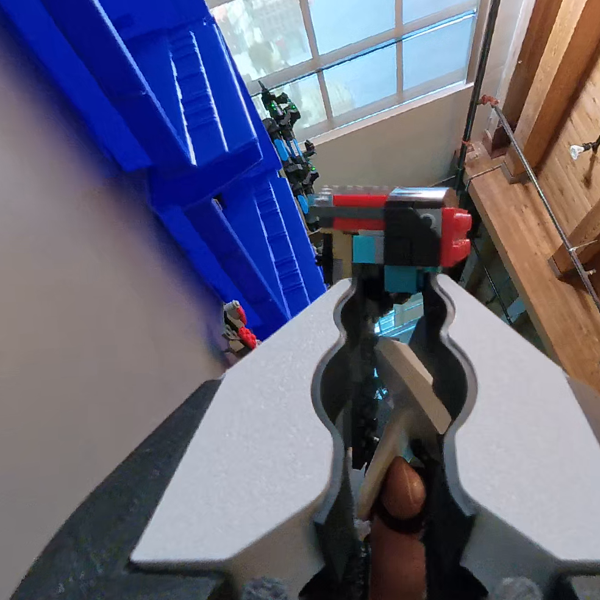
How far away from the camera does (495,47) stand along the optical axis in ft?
13.56

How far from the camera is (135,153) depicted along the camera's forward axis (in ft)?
1.29

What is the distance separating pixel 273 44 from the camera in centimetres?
370.8

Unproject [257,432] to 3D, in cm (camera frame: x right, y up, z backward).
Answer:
(-0.6, -2.3, -8.4)

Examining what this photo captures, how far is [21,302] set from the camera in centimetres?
22.4

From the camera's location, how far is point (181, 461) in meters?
0.08

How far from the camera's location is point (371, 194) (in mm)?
141

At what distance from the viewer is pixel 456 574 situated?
0.17m

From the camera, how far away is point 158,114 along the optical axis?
14.48 inches

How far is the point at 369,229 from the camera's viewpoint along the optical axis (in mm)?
142
